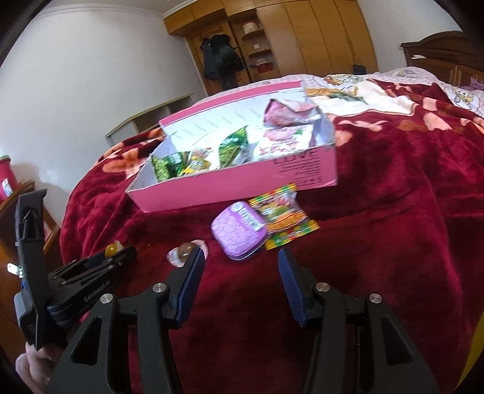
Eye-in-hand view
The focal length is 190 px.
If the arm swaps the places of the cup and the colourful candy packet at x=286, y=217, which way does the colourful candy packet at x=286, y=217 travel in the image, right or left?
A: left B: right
A: left
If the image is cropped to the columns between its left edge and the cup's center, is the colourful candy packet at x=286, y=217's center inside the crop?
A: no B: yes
A: no
